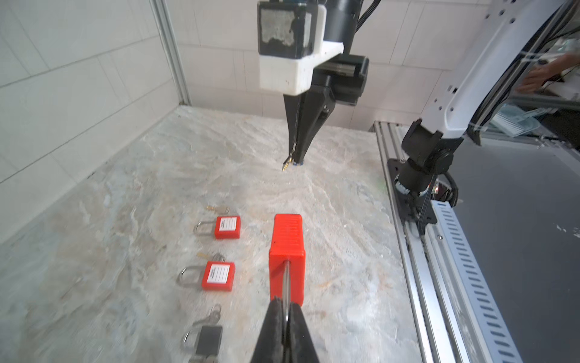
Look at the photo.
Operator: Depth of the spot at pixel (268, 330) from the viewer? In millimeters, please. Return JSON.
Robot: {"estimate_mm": 73}
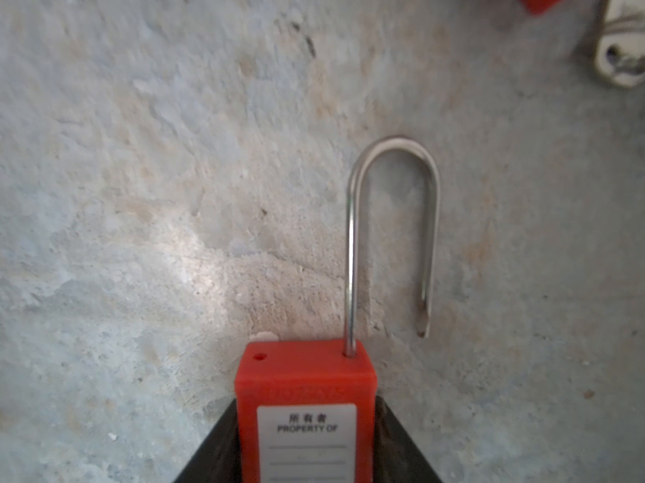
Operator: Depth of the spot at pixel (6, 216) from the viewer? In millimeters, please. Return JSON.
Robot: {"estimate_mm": 76}
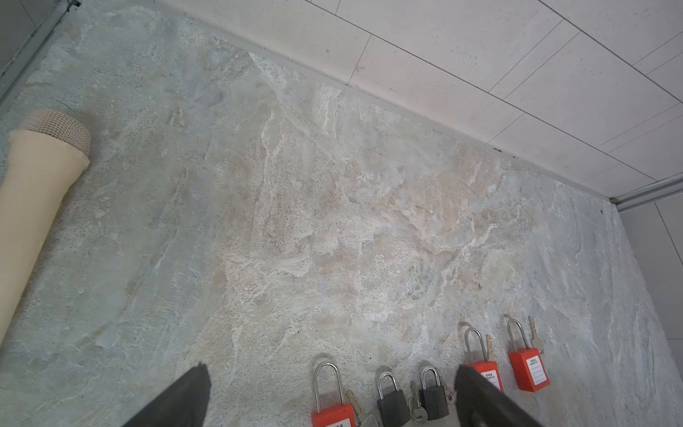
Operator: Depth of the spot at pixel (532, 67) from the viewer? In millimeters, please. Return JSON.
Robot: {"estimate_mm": 455}
